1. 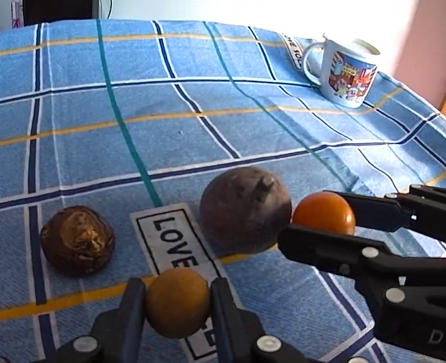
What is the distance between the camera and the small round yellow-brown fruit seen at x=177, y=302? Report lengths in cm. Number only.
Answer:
10
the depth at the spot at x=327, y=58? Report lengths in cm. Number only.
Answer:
41
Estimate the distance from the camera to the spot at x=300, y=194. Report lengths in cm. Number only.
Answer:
22
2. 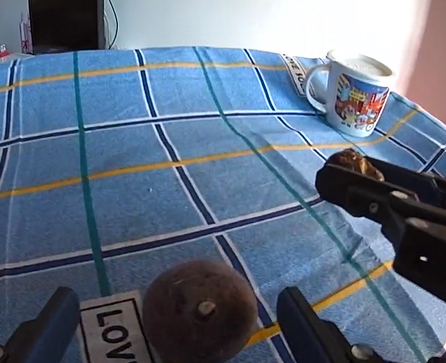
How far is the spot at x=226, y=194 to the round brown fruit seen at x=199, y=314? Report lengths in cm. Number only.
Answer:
13
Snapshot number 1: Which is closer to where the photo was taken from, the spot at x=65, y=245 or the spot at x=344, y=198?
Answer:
spot at x=65, y=245
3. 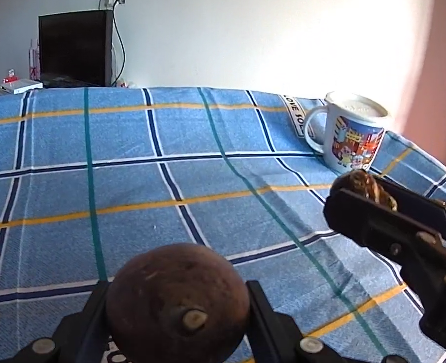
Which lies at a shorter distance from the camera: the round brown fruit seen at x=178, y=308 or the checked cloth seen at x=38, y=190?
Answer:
round brown fruit
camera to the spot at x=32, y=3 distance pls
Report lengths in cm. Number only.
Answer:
181
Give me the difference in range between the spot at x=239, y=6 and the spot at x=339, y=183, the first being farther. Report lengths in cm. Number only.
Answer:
99
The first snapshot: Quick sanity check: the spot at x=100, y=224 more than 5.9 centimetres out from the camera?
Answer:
Yes
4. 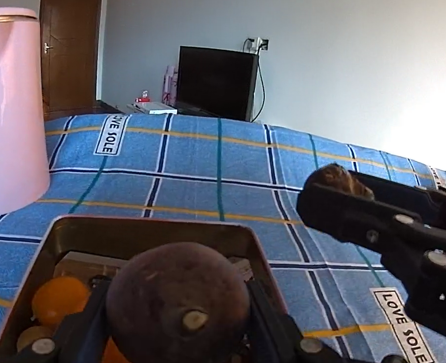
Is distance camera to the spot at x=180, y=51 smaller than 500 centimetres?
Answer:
Yes
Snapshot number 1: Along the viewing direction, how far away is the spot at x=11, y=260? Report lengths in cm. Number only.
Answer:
13
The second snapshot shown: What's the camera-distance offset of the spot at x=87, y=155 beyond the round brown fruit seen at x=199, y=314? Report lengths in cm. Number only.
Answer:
14
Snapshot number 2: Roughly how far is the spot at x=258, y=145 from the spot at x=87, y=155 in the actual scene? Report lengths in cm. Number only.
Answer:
16
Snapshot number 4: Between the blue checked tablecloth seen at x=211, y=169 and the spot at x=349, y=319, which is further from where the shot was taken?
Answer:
blue checked tablecloth seen at x=211, y=169
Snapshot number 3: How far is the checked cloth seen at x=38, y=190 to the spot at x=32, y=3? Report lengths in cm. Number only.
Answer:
257
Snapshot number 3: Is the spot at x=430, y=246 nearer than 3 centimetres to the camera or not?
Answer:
No
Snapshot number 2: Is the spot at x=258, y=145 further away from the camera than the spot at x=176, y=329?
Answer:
Yes
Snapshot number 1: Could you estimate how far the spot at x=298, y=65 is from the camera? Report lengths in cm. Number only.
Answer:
45
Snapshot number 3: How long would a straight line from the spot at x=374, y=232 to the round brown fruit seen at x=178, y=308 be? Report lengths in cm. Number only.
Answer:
8
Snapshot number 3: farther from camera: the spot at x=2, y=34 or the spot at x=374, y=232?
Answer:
spot at x=2, y=34
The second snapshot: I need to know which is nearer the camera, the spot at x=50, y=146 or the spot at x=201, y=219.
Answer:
spot at x=201, y=219
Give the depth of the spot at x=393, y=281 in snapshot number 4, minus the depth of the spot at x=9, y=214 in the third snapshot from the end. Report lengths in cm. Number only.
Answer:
9
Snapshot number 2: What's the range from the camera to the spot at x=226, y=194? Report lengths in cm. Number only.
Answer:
23
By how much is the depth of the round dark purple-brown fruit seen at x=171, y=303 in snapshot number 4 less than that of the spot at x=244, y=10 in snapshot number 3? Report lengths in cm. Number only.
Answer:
104
